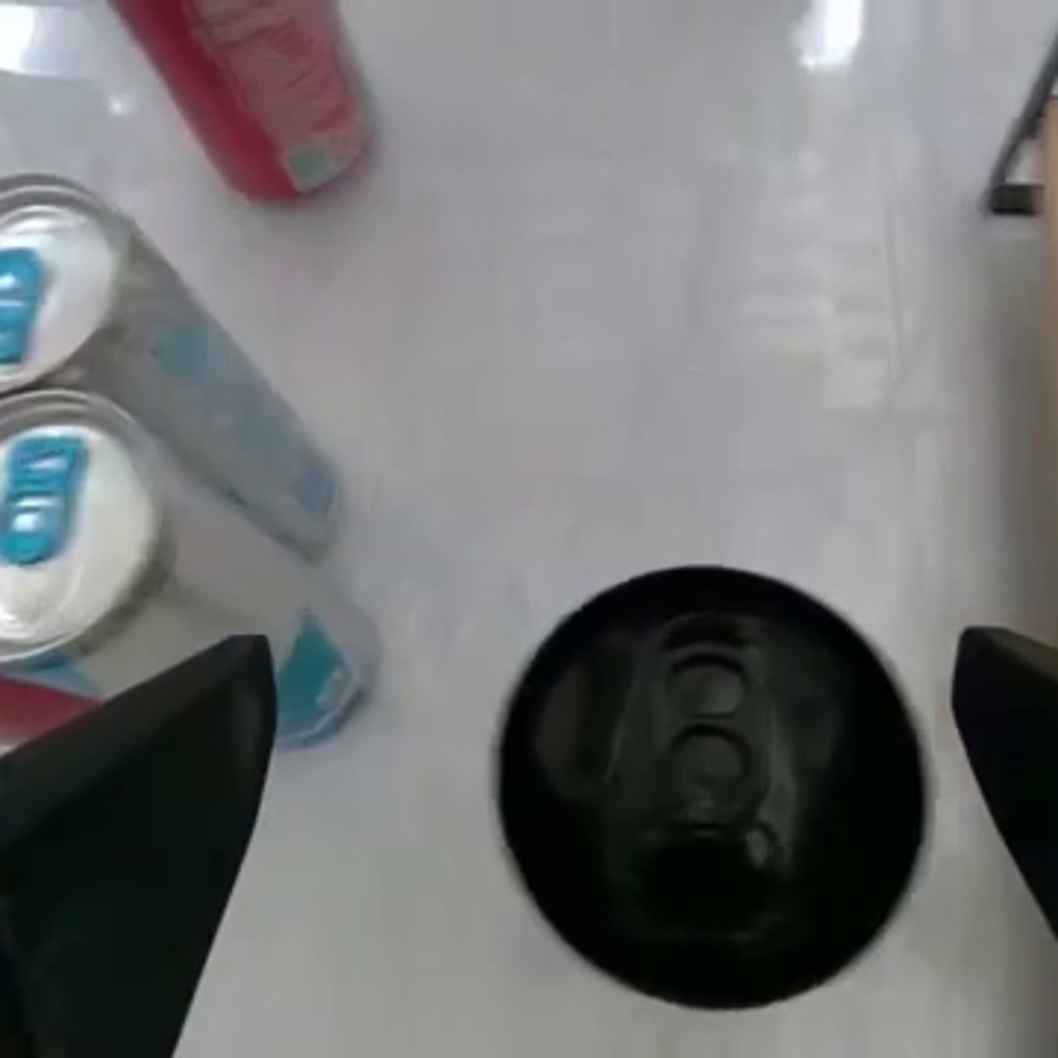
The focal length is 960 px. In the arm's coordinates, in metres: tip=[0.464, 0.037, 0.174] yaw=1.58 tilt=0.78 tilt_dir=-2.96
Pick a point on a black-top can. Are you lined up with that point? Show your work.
Black-top can: pixel (706, 771)
Where the gripper would land if it went straight down: (625, 713)
Error right in the image ≈ 0.009 m
Error up in the image ≈ -0.008 m
Image right, in the arm's axes = (cos(yaw), sin(yaw)) = (cos(1.58), sin(1.58)) = (-0.009, 1.000)
Image up, in the arm's axes = (-sin(yaw), cos(yaw)) = (-1.000, -0.009)
Move = error right * image right + error up * image up = 0.009 * (-0.009, 1.000) + (-0.008) * (-1.000, -0.009) = (0.008, 0.009) m
New position = tip + move = (0.464, 0.037) + (0.008, 0.009) = (0.472, 0.046) m
Distance to move = sqrt(0.008^2 + 0.009^2) = 0.012 m
Lined up (within 0.02 m)? 0.012 < 0.02, so yes
